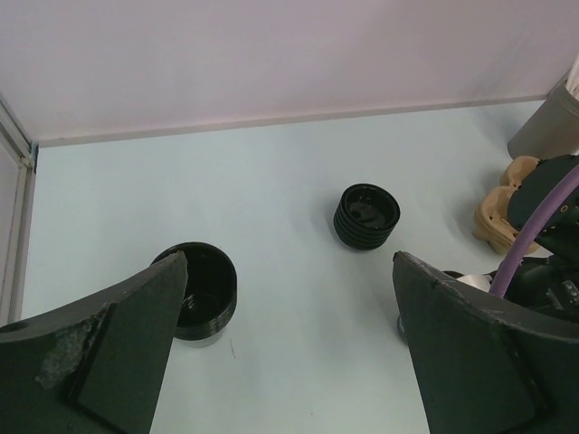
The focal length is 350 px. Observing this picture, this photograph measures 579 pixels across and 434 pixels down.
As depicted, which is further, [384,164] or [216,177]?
[384,164]

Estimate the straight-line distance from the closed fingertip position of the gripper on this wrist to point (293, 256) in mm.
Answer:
383

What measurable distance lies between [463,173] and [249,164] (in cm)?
41.0

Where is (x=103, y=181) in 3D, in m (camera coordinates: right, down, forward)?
(-0.303, -0.062, 0.562)

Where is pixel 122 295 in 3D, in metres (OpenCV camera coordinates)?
(-0.047, 0.021, 0.097)

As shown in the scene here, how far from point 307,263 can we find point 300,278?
1.02 inches

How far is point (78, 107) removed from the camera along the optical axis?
56.9 cm

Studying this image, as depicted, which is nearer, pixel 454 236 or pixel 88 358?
pixel 88 358

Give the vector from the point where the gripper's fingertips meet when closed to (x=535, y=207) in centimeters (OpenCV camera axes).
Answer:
(15.6, -2.6, 7.3)

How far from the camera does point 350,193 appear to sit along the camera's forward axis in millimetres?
525

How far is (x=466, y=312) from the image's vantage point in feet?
0.286

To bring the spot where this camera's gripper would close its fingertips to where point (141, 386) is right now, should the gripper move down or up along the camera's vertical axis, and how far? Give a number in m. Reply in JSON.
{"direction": "down", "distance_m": 0.032}

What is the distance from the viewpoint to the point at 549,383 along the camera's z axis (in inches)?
2.35

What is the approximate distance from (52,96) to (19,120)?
2.90 inches

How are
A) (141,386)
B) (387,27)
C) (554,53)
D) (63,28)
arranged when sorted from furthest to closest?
1. (554,53)
2. (387,27)
3. (63,28)
4. (141,386)

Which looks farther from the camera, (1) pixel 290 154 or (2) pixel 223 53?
(1) pixel 290 154

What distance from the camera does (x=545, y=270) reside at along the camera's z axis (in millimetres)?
269

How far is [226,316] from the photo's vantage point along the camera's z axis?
380 millimetres

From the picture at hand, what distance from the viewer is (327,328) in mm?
477

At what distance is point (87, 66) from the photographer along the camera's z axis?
1.705 ft

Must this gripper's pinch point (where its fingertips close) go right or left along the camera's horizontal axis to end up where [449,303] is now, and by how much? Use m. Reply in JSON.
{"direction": "right", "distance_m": 0.045}

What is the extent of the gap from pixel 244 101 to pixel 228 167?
0.136 metres

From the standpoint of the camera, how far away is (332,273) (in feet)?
1.718

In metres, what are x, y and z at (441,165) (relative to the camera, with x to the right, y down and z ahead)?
(0.287, -0.105, 0.681)

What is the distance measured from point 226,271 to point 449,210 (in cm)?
42.9

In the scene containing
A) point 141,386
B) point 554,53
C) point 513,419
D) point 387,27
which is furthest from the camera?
point 554,53

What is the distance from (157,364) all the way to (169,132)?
592 mm
